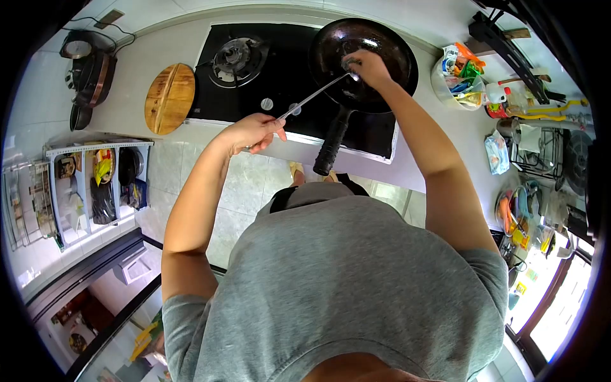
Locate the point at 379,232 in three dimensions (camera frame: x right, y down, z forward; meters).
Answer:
(0.088, 0.049, 0.206)

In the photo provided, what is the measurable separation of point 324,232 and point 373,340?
13.4 cm

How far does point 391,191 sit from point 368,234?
1.32m

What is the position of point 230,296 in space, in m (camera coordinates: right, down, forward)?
(-0.076, 0.113, 0.174)

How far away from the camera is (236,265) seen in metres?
0.21

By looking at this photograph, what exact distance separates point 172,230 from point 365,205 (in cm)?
30.6

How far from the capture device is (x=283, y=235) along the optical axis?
22.9cm

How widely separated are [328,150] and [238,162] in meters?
1.12

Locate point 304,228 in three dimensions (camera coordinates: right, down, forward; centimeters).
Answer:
(0.3, 4.7, 23.3)

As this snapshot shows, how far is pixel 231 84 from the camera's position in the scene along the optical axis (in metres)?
0.56

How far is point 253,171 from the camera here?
4.721 ft

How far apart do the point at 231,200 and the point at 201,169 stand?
1249 mm

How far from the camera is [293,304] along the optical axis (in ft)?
0.54

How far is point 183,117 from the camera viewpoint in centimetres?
59.6

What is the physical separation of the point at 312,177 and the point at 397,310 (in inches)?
52.87

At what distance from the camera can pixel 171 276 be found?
0.755 feet

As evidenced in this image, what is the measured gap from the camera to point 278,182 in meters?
1.45

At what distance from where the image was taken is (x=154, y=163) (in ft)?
4.74
